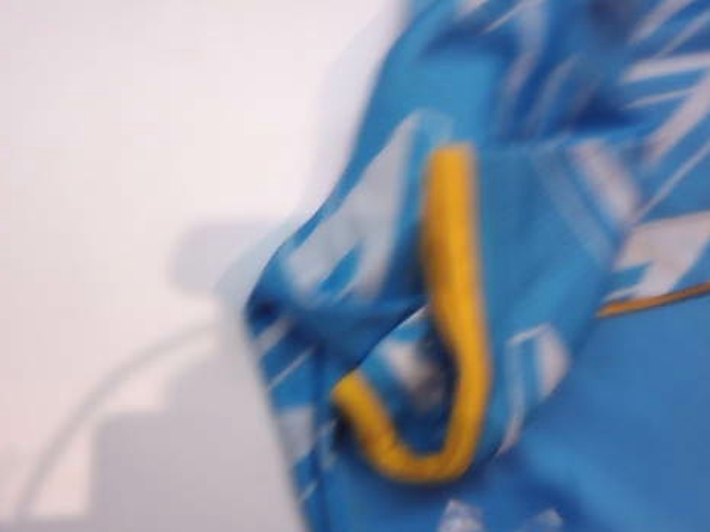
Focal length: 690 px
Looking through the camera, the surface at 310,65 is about 10.8 inches away.
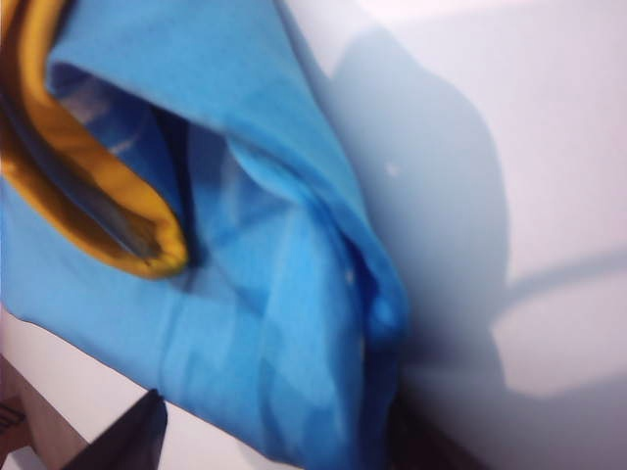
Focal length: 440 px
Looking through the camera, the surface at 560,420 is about 3.3 inches away.
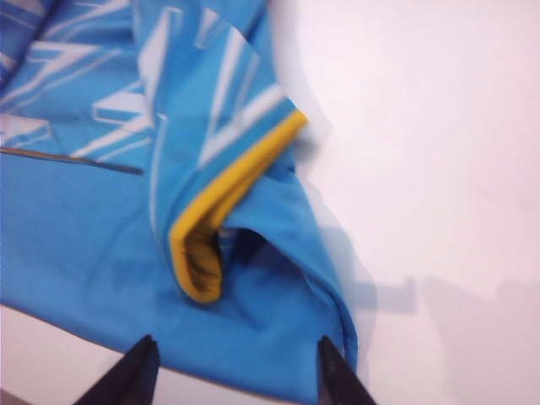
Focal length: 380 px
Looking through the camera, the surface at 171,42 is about 9.7 inches away.
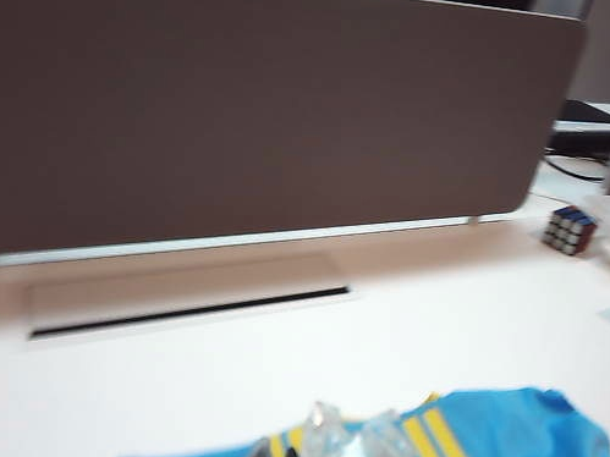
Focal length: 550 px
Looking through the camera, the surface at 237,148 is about 27.6 inches away.
